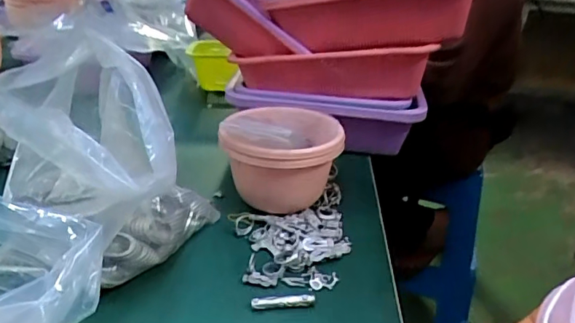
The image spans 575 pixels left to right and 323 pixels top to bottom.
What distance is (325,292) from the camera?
0.484 meters

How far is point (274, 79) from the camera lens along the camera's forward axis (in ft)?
2.258

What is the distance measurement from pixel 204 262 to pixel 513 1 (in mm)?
763

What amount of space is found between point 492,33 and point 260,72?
0.484 meters

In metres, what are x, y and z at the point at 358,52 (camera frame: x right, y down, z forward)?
(0.087, -0.134, 0.603)

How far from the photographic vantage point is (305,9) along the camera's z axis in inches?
22.68

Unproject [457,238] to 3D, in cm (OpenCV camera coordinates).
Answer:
(43.6, 19.9, 125.4)

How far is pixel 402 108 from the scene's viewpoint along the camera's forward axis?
657mm

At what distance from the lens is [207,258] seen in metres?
0.522

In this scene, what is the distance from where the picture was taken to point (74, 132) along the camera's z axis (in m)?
0.402

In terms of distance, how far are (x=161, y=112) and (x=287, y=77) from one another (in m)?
0.269

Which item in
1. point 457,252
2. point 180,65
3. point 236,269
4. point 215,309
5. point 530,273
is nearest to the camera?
point 215,309

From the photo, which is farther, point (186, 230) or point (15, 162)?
point (186, 230)

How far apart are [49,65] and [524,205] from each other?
163.5 cm

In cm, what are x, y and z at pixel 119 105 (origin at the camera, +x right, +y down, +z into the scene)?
(-15.2, -5.1, 44.3)

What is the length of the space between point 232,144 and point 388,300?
0.751 feet

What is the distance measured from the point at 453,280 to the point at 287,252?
0.909 m

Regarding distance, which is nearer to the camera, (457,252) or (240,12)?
(240,12)

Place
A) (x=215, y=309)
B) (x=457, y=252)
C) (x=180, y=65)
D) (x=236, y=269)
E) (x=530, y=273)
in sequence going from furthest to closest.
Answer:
(x=530, y=273), (x=457, y=252), (x=180, y=65), (x=236, y=269), (x=215, y=309)

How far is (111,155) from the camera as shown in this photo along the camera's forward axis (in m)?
0.404

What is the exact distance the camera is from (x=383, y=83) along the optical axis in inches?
26.16

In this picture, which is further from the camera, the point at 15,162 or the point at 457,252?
the point at 457,252

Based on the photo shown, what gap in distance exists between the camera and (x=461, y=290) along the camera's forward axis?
130.4cm
